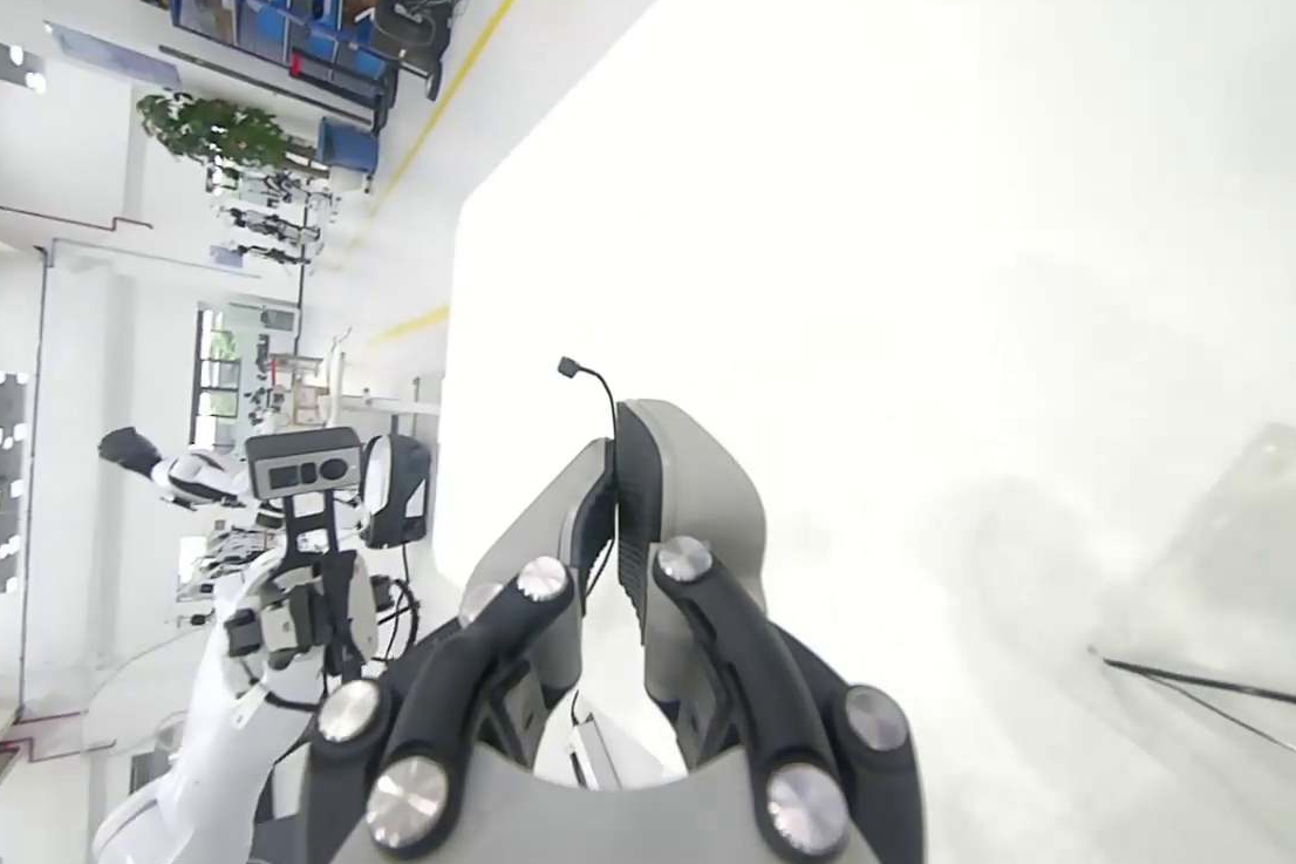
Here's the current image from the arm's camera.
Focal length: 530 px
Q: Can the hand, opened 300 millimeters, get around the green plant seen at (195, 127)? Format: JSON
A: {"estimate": false}
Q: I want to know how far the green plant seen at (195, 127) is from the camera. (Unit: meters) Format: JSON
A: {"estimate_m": 4.240}
